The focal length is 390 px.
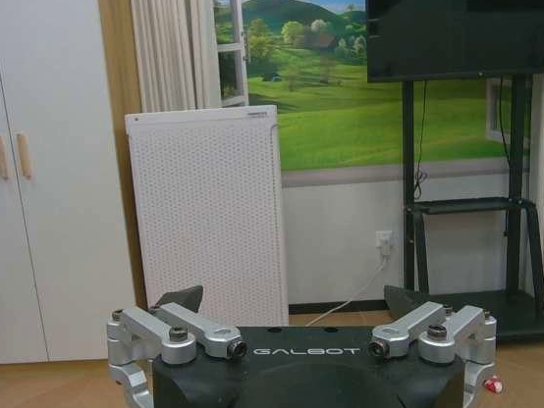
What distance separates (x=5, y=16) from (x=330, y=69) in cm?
133.8

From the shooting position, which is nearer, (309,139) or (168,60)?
(168,60)

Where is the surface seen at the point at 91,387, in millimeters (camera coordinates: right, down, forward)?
(-727, 743, 1552)

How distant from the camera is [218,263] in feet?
4.92

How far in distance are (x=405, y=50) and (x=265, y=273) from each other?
42.60 inches

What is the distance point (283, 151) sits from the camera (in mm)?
1903

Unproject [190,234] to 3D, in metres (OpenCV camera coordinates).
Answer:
(-0.310, 0.119, 1.485)

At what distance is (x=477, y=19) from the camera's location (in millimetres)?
1580

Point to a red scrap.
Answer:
[494,385]

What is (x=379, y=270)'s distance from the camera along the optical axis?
6.670 feet

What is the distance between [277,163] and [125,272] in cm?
74.7

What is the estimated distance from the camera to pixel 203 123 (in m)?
1.41

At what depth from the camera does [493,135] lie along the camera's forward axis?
1.90 meters

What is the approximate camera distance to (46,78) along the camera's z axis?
143.4 centimetres

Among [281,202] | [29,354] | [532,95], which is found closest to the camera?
[281,202]

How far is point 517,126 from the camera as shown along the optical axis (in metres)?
1.77

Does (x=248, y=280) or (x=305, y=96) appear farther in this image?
(x=305, y=96)

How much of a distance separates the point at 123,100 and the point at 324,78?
933 mm
